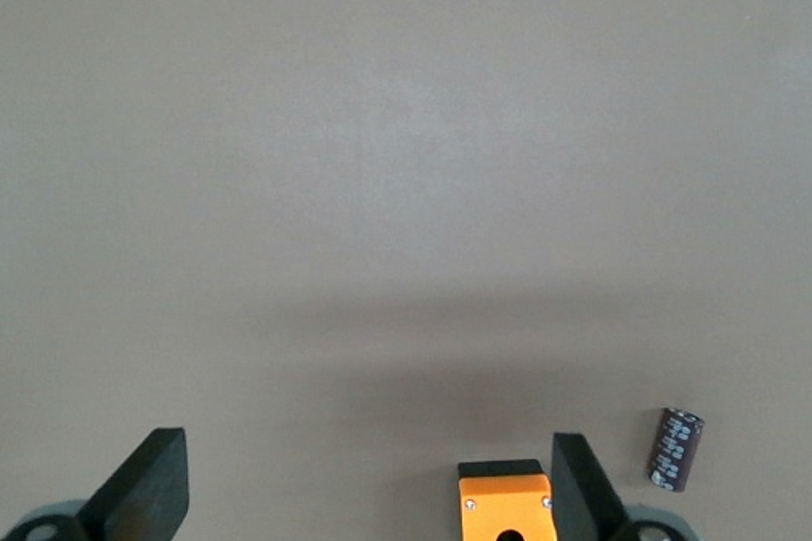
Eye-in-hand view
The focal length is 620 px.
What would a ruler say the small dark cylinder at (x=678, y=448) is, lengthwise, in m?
Around 0.065 m long.
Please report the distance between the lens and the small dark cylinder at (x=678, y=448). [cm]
It's 50.5 cm away.
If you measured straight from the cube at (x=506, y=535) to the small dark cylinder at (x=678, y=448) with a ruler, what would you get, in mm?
Close to 157 mm.
